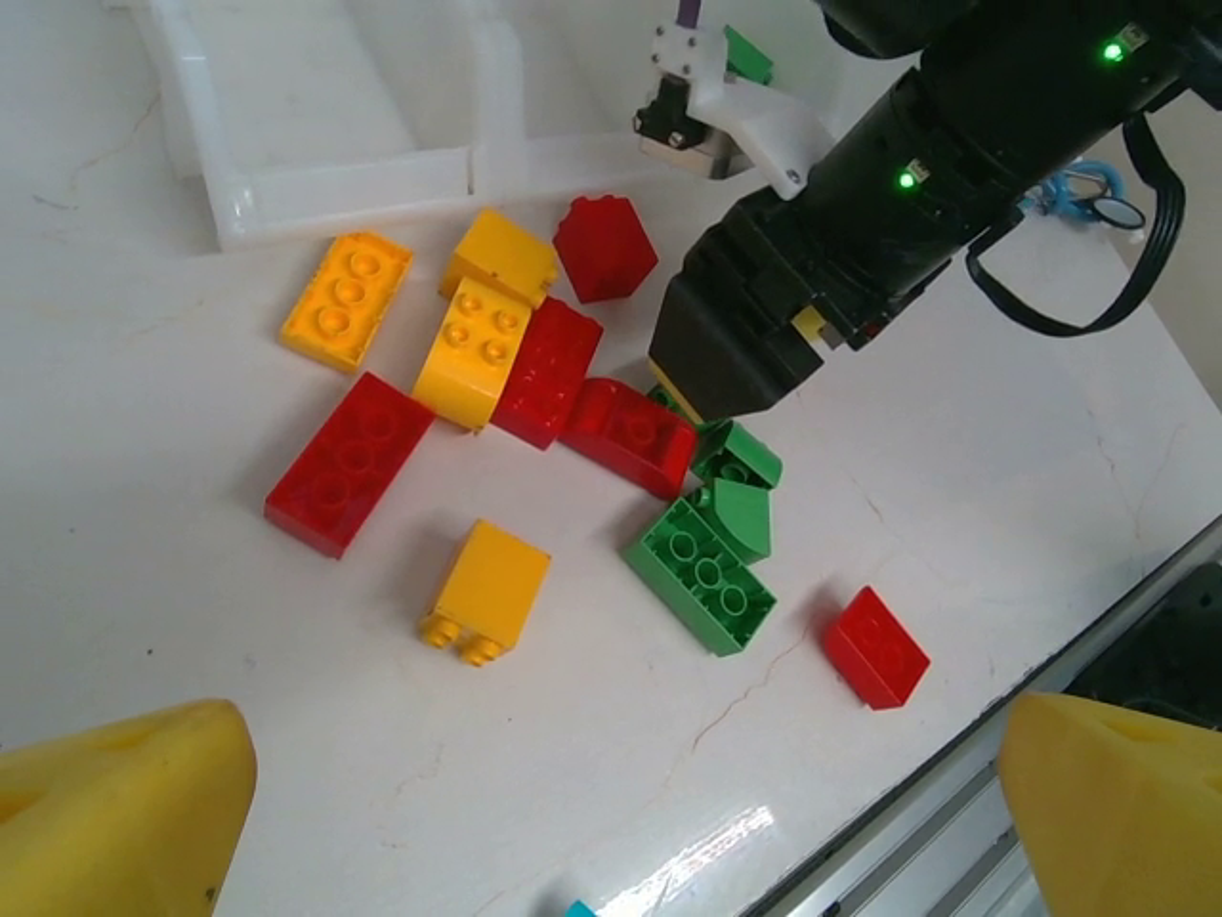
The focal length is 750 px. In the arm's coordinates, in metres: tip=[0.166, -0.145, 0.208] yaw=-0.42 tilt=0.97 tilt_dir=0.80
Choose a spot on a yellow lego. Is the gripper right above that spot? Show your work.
Yellow lego: pixel (485, 600)
Going straight down, the gripper lands at: (371, 785)
Error right in the picture ~ 0.027 m
Error up in the picture ~ 0.059 m
Picture right, in the arm's axes = (cos(yaw), sin(yaw)) = (cos(-0.42), sin(-0.42)) = (0.913, -0.408)
Picture up, in the arm's axes = (-sin(yaw), cos(yaw)) = (0.408, 0.913)
Move = error right * picture right + error up * picture up = 0.027 * (0.913, -0.408) + 0.059 * (0.408, 0.913) = (0.049, 0.043) m
New position = tip + move = (0.166, -0.145) + (0.049, 0.043) = (0.215, -0.102) m
Distance to move = sqrt(0.049**2 + 0.043**2) = 0.065 m
Lined up (within 0.02 m)? 0.065 >= 0.02, so no
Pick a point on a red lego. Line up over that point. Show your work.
Red lego: pixel (325, 497)
Going straight down, the gripper lands at: (371, 785)
Error right in the picture ~ -0.030 m
Error up in the picture ~ 0.092 m
Picture right, in the arm's axes = (cos(yaw), sin(yaw)) = (cos(-0.42), sin(-0.42)) = (0.913, -0.408)
Picture up, in the arm's axes = (-sin(yaw), cos(yaw)) = (0.408, 0.913)
Move = error right * picture right + error up * picture up = -0.030 * (0.913, -0.408) + 0.092 * (0.408, 0.913) = (0.010, 0.096) m
New position = tip + move = (0.166, -0.145) + (0.010, 0.096) = (0.176, -0.049) m
Distance to move = sqrt(0.010**2 + 0.096**2) = 0.097 m
Lined up already (within 0.02 m)? 0.097 >= 0.02, so no
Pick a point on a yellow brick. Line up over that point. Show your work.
Yellow brick: pixel (499, 253)
Going straight down, the gripper lands at: (371, 785)
Error right in the picture ~ 0.023 m
Error up in the picture ~ 0.209 m
Picture right, in the arm's axes = (cos(yaw), sin(yaw)) = (cos(-0.42), sin(-0.42)) = (0.913, -0.408)
Picture up, in the arm's axes = (-sin(yaw), cos(yaw)) = (0.408, 0.913)
Move = error right * picture right + error up * picture up = 0.023 * (0.913, -0.408) + 0.209 * (0.408, 0.913) = (0.106, 0.181) m
New position = tip + move = (0.166, -0.145) + (0.106, 0.181) = (0.272, 0.036) m
Distance to move = sqrt(0.106**2 + 0.181**2) = 0.210 m
Lined up already (within 0.02 m)? 0.210 >= 0.02, so no
